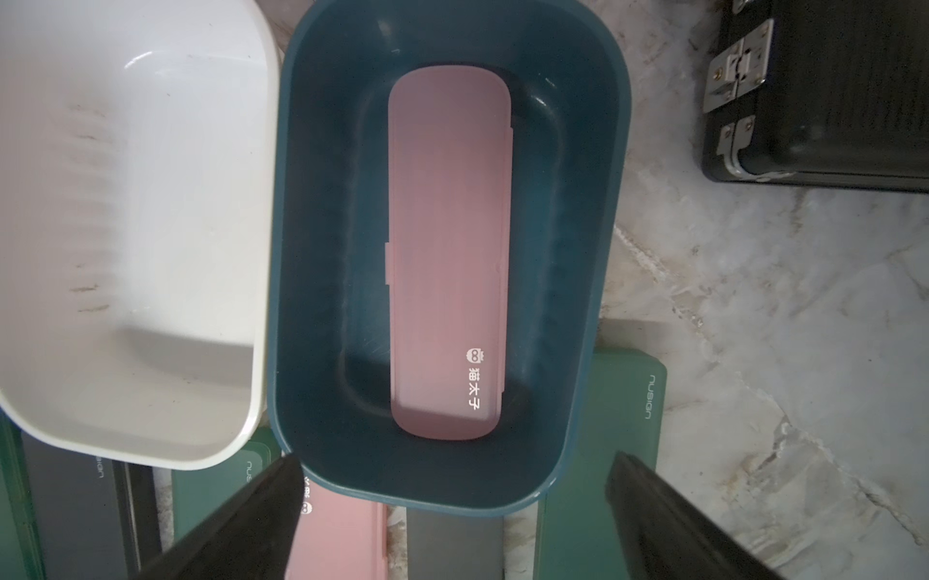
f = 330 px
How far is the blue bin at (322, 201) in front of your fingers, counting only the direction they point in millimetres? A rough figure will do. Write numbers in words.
one hundred thirty millimetres
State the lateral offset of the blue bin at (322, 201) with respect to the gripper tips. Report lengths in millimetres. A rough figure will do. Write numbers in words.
left by eighty-one millimetres
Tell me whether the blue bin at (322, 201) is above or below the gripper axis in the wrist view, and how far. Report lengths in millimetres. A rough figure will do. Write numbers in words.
up by forty-five millimetres
